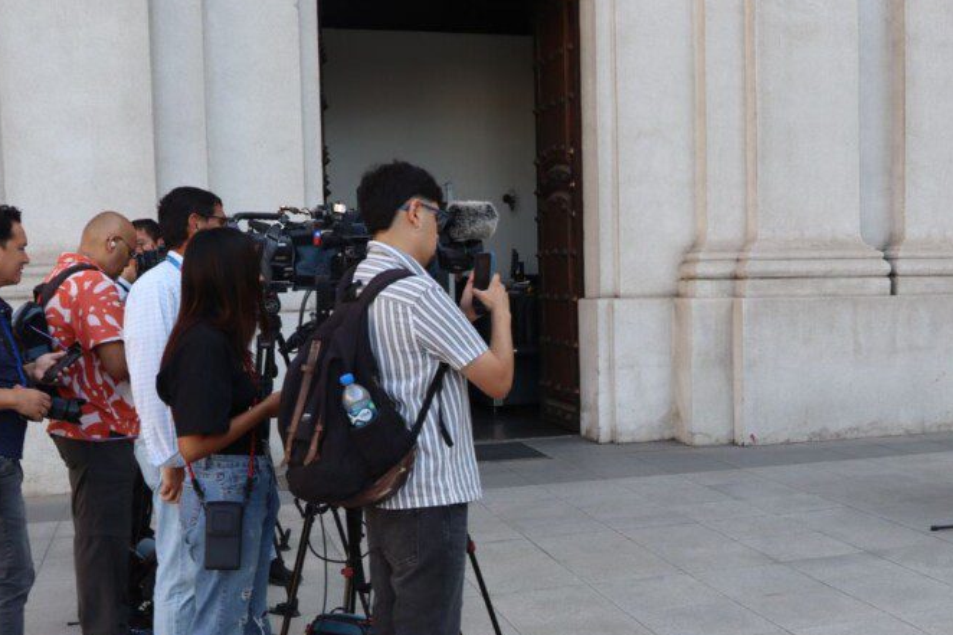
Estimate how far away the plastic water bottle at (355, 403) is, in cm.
325.0
